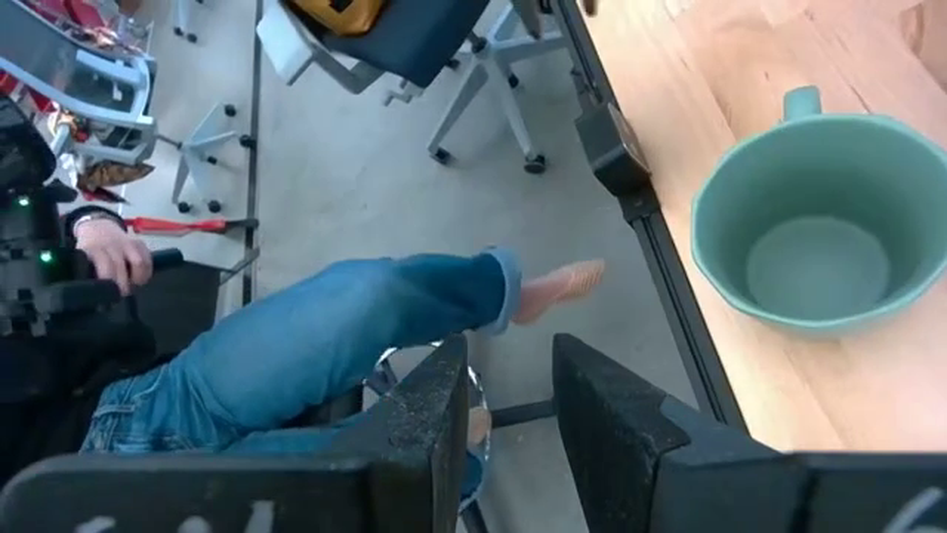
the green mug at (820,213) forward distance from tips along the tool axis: 6.0 inches.
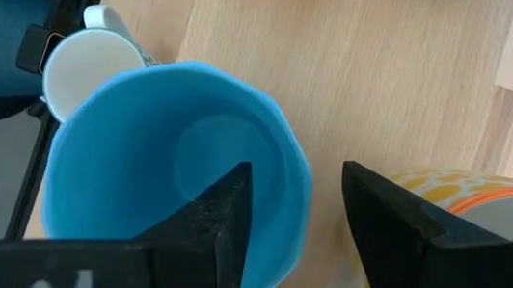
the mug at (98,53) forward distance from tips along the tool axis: 5.7 inches.
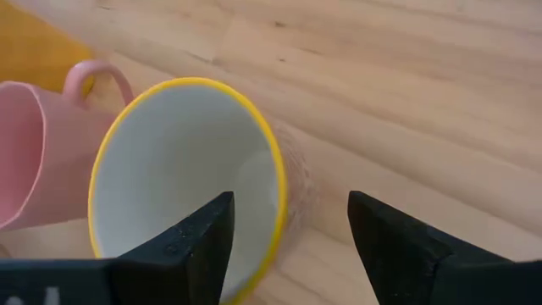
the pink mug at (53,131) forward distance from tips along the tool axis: 1.9 inches.
